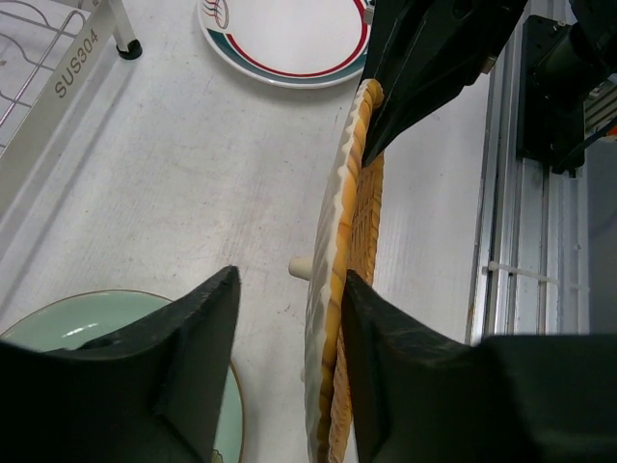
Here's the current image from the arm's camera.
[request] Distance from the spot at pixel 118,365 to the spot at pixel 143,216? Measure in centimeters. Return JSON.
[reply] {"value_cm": 29.4}
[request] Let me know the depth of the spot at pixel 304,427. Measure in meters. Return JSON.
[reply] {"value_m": 0.288}
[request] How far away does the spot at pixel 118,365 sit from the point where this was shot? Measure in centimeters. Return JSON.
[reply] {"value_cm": 5.6}
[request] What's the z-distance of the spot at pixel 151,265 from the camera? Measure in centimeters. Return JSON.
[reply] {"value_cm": 31.5}
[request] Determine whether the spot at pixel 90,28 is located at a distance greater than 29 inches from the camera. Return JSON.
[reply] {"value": false}
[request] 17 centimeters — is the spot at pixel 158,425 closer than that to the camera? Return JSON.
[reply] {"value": true}
